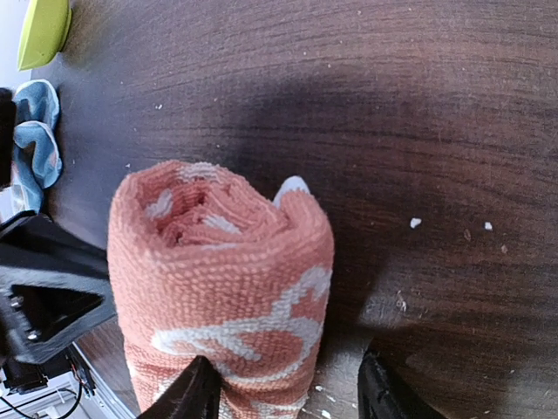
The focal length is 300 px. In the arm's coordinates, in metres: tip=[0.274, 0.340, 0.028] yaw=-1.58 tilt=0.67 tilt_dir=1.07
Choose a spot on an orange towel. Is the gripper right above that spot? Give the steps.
Orange towel: pixel (221, 270)
Going straight down, the gripper lands at: (288, 366)
Gap right in the image ≈ 0.000 m
Gap up in the image ≈ 0.043 m
Image right, in the arm's axes = (cos(yaw), sin(yaw)) = (cos(-1.58), sin(-1.58)) = (-0.009, -1.000)
Image up, in the arm's axes = (-sin(yaw), cos(yaw)) = (1.000, -0.009)
Move = gap right × image right + gap up × image up = 0.000 × (-0.009, -1.000) + 0.043 × (1.000, -0.009) = (0.043, 0.000) m
Goal = tip + move = (0.274, 0.340) + (0.043, 0.000) = (0.317, 0.340) m
Distance to move = √(0.043² + 0.000²) = 0.043 m
Lined up (within 0.02 m)? 0.043 ≥ 0.02, so no
